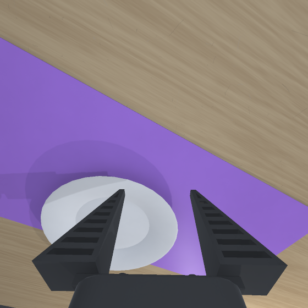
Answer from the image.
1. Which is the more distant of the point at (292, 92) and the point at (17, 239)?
That would be the point at (17, 239).
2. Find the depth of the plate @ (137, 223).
0.243 m from the camera.
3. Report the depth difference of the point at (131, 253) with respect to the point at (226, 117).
The point at (131, 253) is 0.092 m farther back.
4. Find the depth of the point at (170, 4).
It's roughly 0.135 m from the lens.
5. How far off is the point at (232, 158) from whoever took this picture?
Around 0.202 m.
